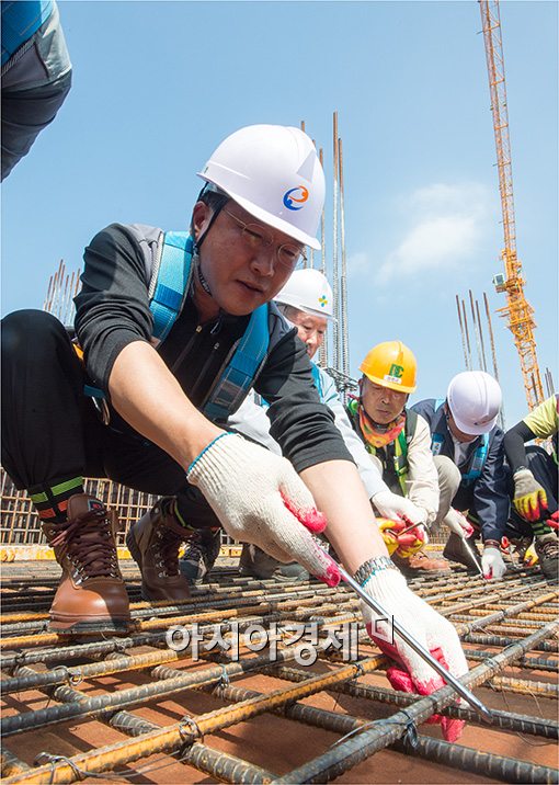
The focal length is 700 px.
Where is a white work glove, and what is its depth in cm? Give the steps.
Location: (423, 635)
Edge pixels: (377, 571), (460, 731)
Apparent size = √((460 - 377)² + (731 - 571)²) = 180 px
Actual size ≈ 19.9 cm
Depth = focal length · actual size / apparent size = 700 · 19.9 / 180 = 77.4 cm
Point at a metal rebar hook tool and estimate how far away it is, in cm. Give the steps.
Location: (421, 650)
Edge pixels: (338, 566), (492, 720)
Apparent size = √((492 - 338)² + (720 - 566)²) = 218 px
Actual size ≈ 20.6 cm
Depth = focal length · actual size / apparent size = 700 · 20.6 / 218 = 66.1 cm
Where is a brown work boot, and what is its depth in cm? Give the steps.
Location: (88, 570)
Edge pixels: (80, 493), (93, 632)
Apparent size = √((93 - 80)² + (632 - 493)²) = 140 px
Actual size ≈ 17.8 cm
Depth = focal length · actual size / apparent size = 700 · 17.8 / 140 = 89.0 cm
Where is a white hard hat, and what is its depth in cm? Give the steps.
Location: (272, 178)
Edge pixels: (226, 138), (319, 219)
Apparent size = √((319 - 226)² + (219 - 138)²) = 123 px
Actual size ≈ 18.7 cm
Depth = focal length · actual size / apparent size = 700 · 18.7 / 123 = 106.4 cm
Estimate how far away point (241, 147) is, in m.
1.07
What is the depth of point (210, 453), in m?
0.73
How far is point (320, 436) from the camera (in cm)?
101.5
